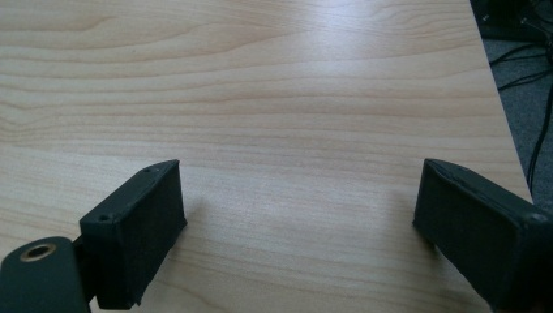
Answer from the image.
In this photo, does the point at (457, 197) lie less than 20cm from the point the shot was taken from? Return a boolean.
true
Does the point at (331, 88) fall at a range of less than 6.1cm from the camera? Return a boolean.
false
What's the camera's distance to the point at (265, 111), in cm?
12.6cm from the camera.
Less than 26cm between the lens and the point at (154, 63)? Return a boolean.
true
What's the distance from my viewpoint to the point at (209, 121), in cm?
Around 12.4cm.
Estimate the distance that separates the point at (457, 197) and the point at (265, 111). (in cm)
I get 8.1cm.
